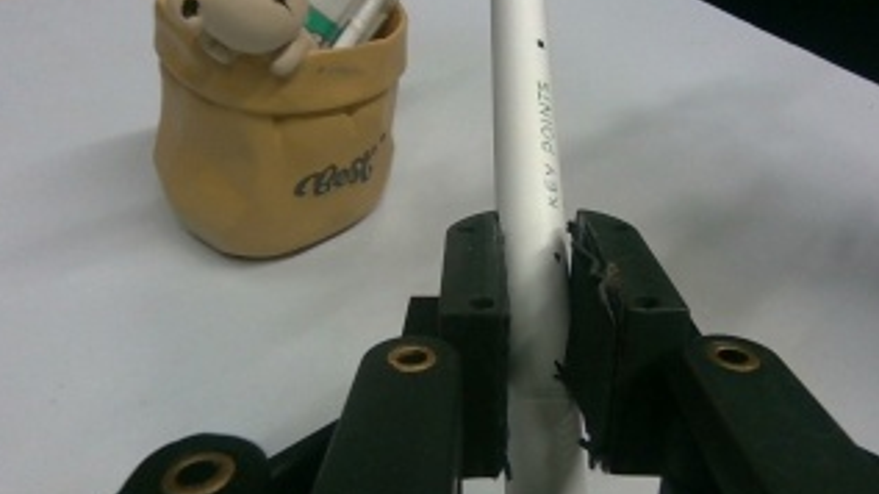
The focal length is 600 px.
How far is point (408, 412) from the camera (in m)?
0.062
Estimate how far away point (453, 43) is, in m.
0.370
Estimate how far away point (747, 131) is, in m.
0.362
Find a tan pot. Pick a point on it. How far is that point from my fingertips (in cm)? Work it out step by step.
Where the fingertips would meet: pixel (530, 285), depth ≈ 11.4 cm
Tan pot: pixel (273, 154), depth ≈ 18.3 cm
Forward = object depth − fingertip depth = 18.3 − 11.4 = 6.9 cm
Right of the fingertips ≈ -7.2 cm
Down from the fingertips ≈ -3.5 cm
Total distance = √(forward² + right² + down²) = √(6.9² + (-7.2)² + (-3.5)²) = 10.6 cm
